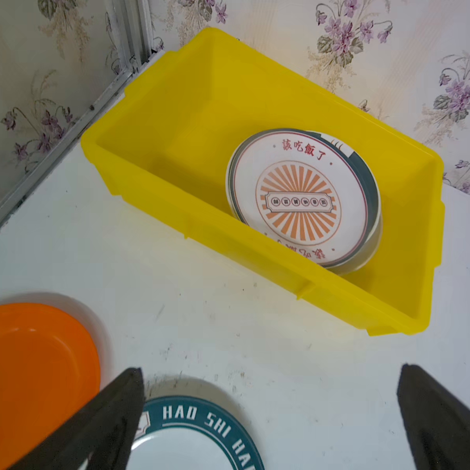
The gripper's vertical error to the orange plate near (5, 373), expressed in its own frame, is 11.3 centimeters down.
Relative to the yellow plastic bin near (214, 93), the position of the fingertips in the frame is lower.
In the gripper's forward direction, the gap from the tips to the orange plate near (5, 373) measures 9.2 centimeters.
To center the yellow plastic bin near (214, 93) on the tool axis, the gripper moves 8.8 centimeters to the left and 8.3 centimeters up.
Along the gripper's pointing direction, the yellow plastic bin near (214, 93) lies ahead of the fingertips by 40.6 centimeters.
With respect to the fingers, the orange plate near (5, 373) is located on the left.
